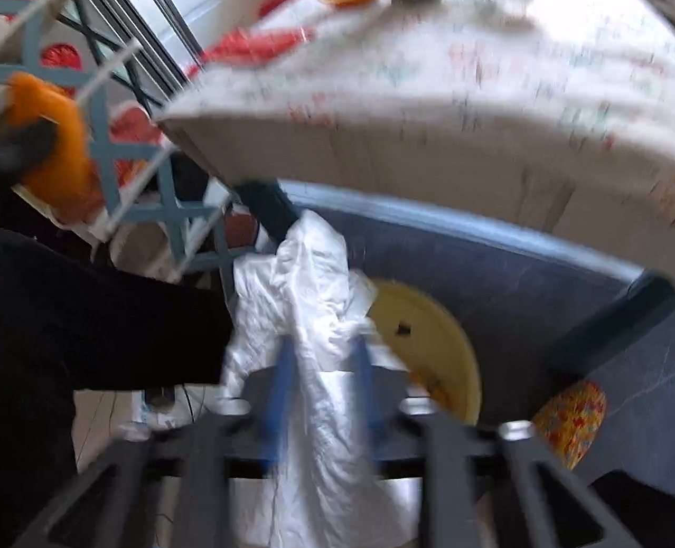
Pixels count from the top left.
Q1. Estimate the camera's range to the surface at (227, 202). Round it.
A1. 57 centimeters

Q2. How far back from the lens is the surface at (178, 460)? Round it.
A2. 6 centimeters

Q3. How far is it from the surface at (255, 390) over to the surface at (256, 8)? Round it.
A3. 166 centimeters

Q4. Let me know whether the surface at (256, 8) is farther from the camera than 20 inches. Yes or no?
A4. yes

